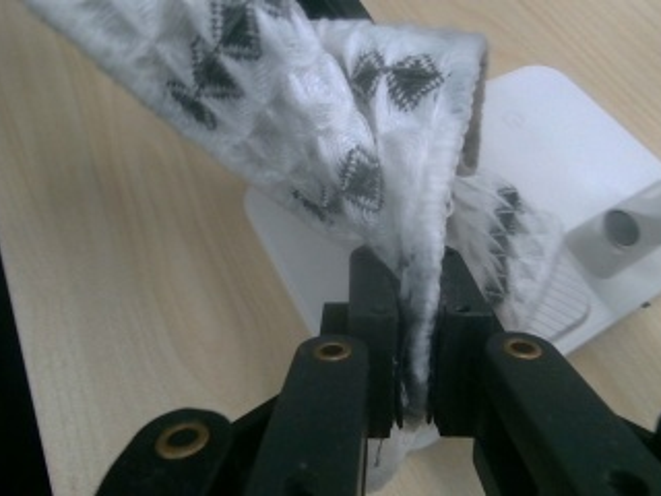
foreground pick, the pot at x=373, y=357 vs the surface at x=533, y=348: No pot visible.
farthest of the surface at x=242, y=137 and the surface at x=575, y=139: The surface at x=575, y=139.
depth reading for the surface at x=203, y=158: 0.208 metres.
